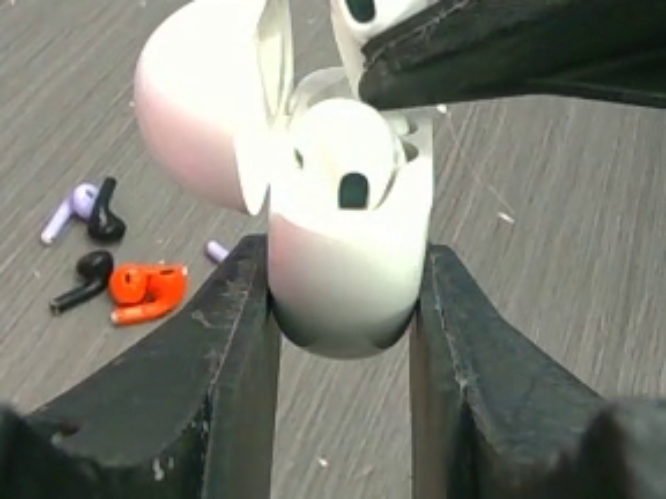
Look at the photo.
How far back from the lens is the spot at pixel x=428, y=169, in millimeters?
116 mm
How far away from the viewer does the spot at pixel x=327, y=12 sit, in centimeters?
52.7 cm
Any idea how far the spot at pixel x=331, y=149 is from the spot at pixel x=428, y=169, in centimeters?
1.4 cm
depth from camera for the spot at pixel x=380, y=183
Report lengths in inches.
4.3 in
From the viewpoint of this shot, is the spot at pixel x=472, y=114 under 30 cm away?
no
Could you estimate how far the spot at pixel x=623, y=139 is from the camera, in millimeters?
489 mm
